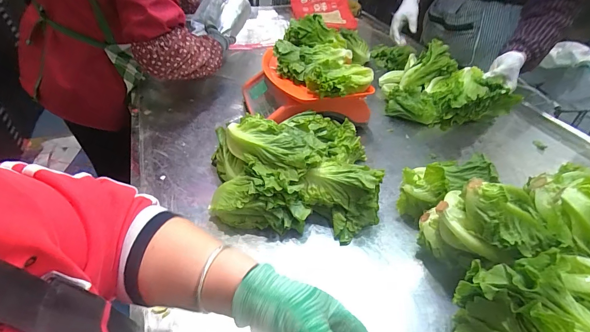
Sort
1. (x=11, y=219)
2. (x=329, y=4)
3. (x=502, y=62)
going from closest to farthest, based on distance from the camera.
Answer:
(x=11, y=219) < (x=502, y=62) < (x=329, y=4)

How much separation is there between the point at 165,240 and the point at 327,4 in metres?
1.65

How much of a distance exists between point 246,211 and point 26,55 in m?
0.78

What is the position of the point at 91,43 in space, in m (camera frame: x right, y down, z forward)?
(-0.514, -0.310, 0.830)

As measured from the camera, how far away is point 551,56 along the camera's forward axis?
65.29 inches

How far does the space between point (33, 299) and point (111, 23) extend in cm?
74.8

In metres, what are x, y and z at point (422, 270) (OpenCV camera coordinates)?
(0.214, 0.176, 0.547)

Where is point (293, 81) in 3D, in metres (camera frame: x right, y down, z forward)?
(-0.002, -0.205, 0.795)

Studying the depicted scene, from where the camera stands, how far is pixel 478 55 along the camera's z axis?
3.379ft

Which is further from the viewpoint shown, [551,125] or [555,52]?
[555,52]

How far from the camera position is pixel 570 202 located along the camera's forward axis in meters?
0.43

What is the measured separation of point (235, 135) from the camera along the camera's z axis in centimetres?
62.4

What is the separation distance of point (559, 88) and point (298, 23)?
5.581 ft

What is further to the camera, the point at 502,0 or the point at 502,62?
the point at 502,0

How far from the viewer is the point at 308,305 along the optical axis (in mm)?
261

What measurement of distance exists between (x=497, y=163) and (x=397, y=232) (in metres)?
0.39

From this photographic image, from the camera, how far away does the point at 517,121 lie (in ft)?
2.96

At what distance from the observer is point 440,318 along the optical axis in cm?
48.5

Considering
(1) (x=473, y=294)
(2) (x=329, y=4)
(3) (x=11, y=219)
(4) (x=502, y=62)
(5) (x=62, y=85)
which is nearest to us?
(3) (x=11, y=219)

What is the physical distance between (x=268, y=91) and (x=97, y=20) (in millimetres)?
429

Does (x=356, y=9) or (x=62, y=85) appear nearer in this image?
(x=62, y=85)

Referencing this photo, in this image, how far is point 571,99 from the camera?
1.72 meters

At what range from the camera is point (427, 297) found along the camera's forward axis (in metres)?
0.51
